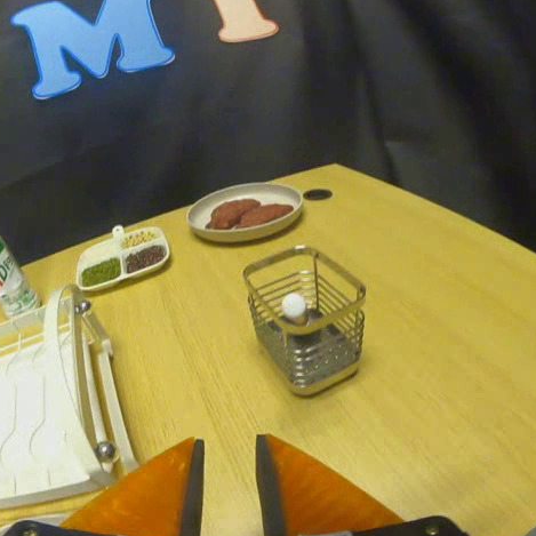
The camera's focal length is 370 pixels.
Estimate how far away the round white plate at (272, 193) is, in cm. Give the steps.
True size ≈ 21.1 cm
Edges: (188, 220), (302, 204)
Size in the image = √((302 - 188)² + (220 - 204)²) = 115 px
Distance = focal length · true size / size in the image = 370 · 21.1 / 115 = 67.9 cm
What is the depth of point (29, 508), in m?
0.238
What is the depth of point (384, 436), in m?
0.253
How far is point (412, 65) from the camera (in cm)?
71.0
